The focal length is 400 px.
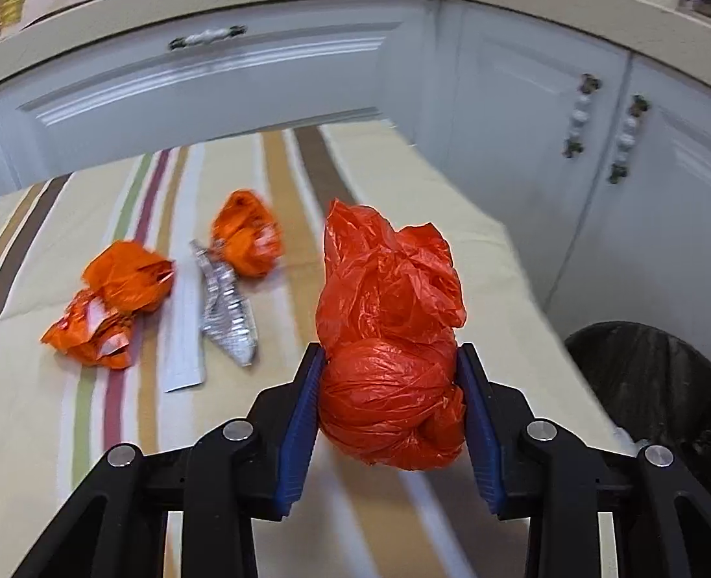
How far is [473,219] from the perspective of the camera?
269 millimetres

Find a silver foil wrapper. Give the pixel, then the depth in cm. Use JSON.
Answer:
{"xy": [226, 312], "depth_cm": 19.1}

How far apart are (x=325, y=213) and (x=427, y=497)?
19.4 cm

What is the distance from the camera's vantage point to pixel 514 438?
0.078 metres

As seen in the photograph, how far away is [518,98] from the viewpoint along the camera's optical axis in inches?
20.50

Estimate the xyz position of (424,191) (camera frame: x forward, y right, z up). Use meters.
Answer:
(0.295, 0.052, 0.074)

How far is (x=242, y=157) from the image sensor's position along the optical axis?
34.4cm

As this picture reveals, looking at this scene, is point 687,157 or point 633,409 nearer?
point 687,157

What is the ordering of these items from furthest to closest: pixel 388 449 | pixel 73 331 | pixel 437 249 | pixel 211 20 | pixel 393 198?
pixel 211 20
pixel 393 198
pixel 73 331
pixel 437 249
pixel 388 449

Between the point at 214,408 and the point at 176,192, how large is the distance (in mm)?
205

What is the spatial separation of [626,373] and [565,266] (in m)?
0.205

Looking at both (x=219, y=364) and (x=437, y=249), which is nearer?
(x=437, y=249)

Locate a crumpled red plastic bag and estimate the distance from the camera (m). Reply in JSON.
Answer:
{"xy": [392, 351], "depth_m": 0.106}

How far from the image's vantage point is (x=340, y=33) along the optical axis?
22.34 inches

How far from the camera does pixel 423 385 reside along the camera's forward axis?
0.338 feet

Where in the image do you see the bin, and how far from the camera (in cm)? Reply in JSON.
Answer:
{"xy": [651, 390], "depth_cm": 39.4}

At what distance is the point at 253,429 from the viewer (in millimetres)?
82

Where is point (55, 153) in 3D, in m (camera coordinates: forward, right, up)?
(0.490, -0.499, 0.205)

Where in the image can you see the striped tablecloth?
[35,422]

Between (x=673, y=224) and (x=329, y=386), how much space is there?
1.511ft

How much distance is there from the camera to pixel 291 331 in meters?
0.202
